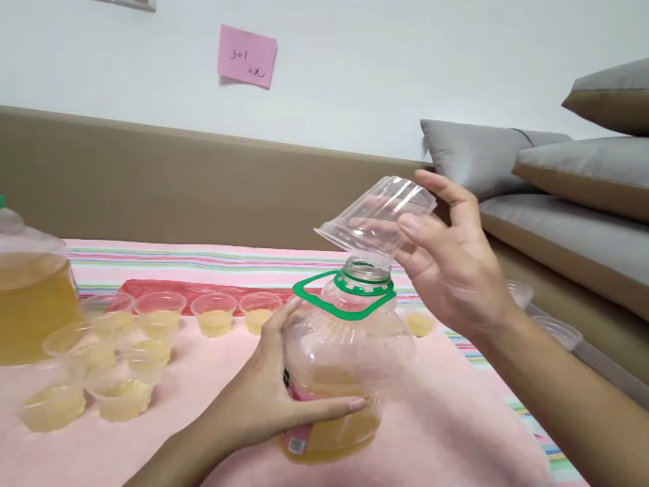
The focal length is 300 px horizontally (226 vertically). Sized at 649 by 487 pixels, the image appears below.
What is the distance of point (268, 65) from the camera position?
2.628 feet

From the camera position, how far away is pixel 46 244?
14.38 inches

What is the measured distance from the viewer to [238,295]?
599 mm

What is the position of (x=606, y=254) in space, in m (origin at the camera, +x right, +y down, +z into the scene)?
(0.476, 0.025, 0.507)

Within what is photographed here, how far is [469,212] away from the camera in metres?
0.22

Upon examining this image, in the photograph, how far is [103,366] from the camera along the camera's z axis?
379 millimetres

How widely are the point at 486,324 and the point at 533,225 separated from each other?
58.0 cm

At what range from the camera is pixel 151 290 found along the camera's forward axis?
551 mm

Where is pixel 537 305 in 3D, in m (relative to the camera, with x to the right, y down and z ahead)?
(0.435, 0.168, 0.611)

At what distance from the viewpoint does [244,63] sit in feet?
2.57

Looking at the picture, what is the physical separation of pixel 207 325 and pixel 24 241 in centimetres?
27.5

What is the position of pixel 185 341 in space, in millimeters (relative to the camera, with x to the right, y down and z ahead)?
(-223, 208, 479)

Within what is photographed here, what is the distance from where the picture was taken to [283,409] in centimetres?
23.5

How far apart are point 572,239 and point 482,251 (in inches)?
20.47

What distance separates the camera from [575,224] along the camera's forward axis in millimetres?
584
